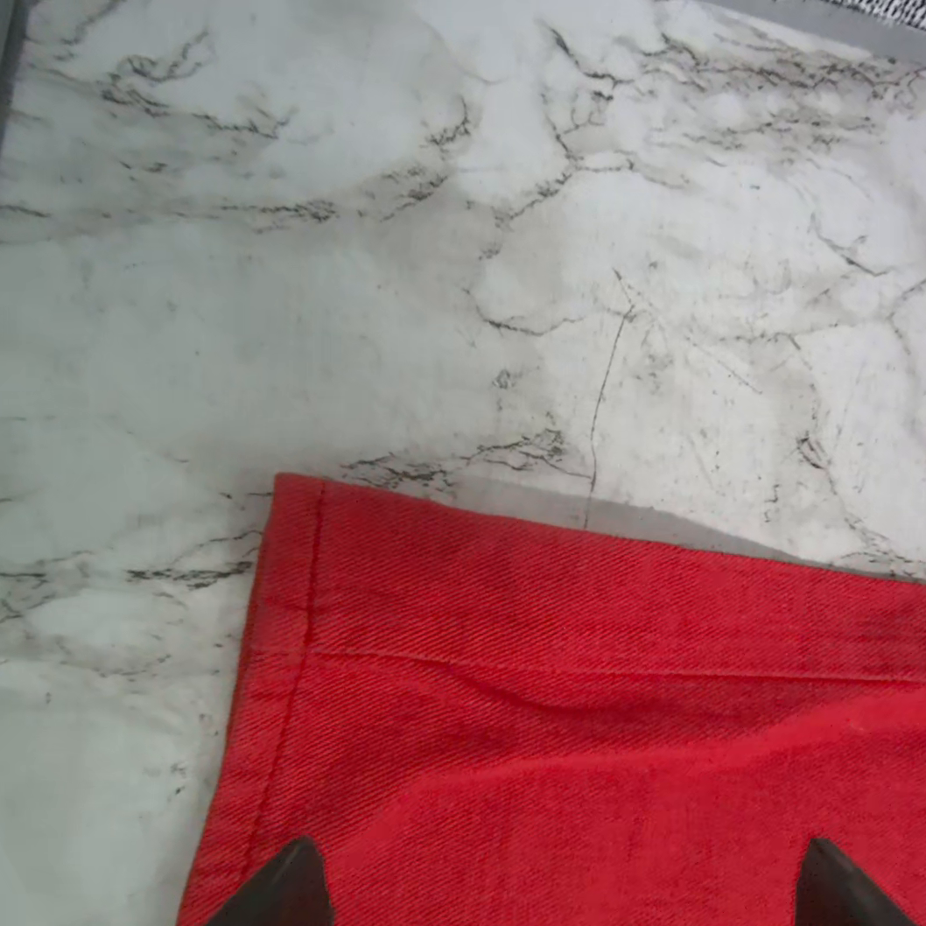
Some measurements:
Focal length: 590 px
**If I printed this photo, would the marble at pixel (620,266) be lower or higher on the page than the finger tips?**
In the photo, the marble at pixel (620,266) appears higher than the finger tips.

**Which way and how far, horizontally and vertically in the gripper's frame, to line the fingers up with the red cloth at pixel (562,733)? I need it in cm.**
Go 0.4cm right and 3.7cm down.

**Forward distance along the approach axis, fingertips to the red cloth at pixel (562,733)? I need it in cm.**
6.6cm more.

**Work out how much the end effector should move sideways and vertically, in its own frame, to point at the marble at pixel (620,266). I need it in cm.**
It's 2.4cm right and 7.4cm up in the gripper's frame.

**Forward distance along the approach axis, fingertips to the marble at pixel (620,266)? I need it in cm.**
15.0cm more.

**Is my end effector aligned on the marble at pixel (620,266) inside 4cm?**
no

